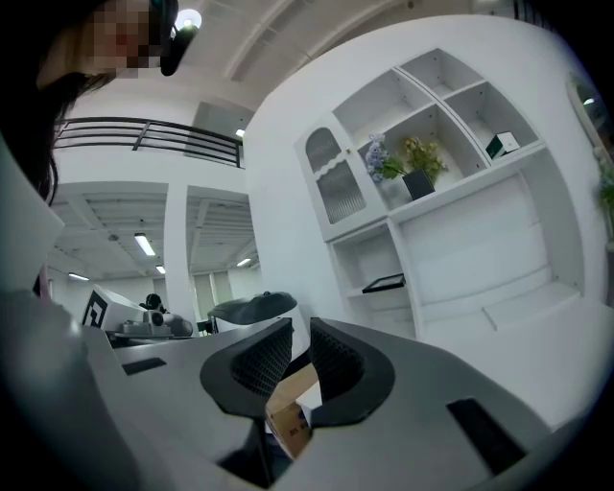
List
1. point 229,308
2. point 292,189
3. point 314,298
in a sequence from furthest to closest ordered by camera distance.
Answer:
point 292,189 → point 314,298 → point 229,308

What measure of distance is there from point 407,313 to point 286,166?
1.483 meters

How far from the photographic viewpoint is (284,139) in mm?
1310

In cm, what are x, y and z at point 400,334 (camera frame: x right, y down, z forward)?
(44.6, 41.7, 55.2)

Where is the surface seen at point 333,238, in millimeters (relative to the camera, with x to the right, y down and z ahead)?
(124, -34, 646)

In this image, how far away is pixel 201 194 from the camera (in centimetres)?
156.8

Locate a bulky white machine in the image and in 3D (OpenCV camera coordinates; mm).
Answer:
(251, 308), at (-305, 353, 758)

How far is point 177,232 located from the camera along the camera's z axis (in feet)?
3.852

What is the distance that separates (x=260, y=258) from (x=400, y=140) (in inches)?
64.77

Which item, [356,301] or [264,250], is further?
[264,250]

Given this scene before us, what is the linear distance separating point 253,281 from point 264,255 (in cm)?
410.6

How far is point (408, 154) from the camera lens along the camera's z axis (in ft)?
1.638

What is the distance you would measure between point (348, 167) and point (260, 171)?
144.2 cm

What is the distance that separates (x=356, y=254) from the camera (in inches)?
31.82

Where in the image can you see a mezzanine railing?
(144, 135)

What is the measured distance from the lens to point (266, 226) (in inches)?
61.39

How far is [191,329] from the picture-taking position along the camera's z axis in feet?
1.970

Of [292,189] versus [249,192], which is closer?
[292,189]

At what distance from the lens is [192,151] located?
1.603 metres
